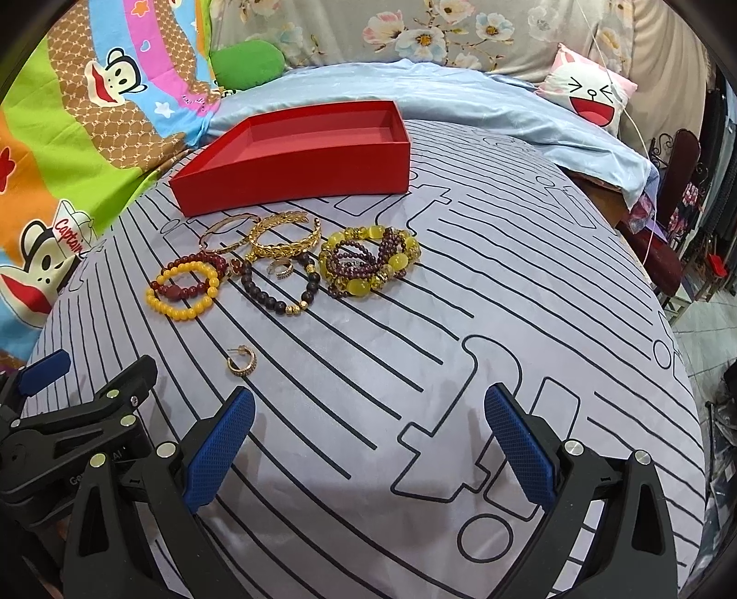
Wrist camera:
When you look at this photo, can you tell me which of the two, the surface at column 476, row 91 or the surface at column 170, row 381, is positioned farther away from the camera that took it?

The surface at column 476, row 91.

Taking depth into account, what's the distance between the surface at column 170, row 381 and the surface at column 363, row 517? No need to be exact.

Around 14 centimetres.

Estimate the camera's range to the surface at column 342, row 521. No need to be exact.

Around 10 centimetres.

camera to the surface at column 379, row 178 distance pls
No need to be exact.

Around 23 centimetres.

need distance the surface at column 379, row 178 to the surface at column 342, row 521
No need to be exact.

Around 25 centimetres.

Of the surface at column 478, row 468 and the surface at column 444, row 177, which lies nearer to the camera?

The surface at column 478, row 468.

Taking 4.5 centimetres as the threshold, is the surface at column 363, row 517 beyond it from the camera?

Yes.

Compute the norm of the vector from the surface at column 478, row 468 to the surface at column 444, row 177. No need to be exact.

Around 27 centimetres.

